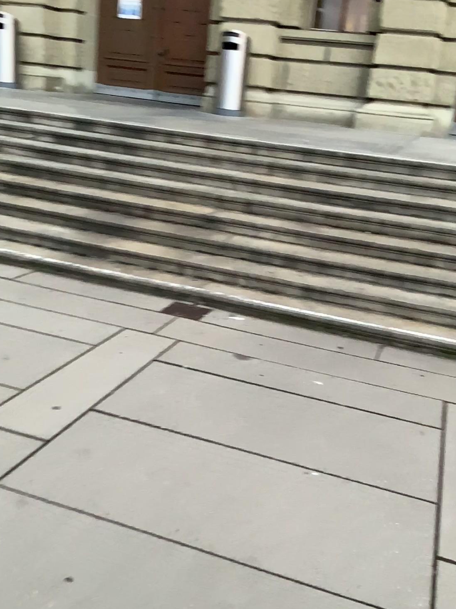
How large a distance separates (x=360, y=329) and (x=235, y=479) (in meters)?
2.27

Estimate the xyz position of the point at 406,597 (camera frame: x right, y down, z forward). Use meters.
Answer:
(0.61, 0.99, 2.25)

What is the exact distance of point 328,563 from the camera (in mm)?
2380

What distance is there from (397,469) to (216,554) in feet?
3.57

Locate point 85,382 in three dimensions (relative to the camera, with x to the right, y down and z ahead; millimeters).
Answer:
(-777, 424, 3599)

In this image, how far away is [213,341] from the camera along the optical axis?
4413 mm

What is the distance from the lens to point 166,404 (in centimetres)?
347

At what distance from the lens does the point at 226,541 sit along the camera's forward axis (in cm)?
244

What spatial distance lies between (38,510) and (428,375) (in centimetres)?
268

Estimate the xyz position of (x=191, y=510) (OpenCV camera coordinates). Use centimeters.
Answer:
(-14, 81, 260)

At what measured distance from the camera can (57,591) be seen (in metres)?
2.10

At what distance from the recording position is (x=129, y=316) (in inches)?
184

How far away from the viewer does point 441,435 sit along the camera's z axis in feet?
11.3

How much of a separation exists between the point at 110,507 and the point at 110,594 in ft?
1.55

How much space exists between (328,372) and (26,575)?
2.39m

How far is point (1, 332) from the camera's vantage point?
4.14 meters

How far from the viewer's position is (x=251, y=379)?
3894 millimetres
